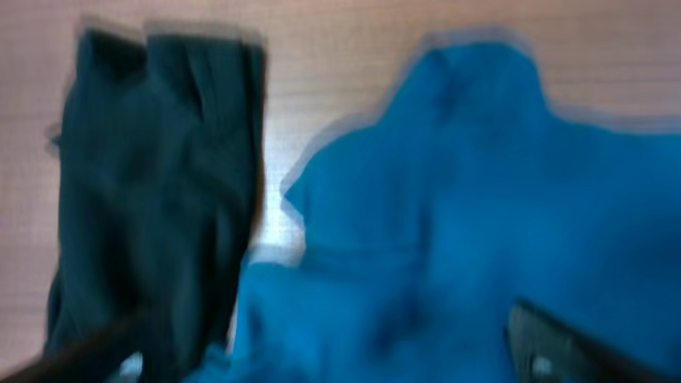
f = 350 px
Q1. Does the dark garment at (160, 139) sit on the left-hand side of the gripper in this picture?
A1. Yes

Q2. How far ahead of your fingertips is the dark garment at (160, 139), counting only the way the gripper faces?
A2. Moving straight along its axis, the tool tip reaches the level of the dark garment at (160, 139) after 5.0 in.

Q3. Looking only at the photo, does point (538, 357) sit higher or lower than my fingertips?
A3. In the photo, point (538, 357) appears lower than the fingertips.

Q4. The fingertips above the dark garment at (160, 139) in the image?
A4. No.

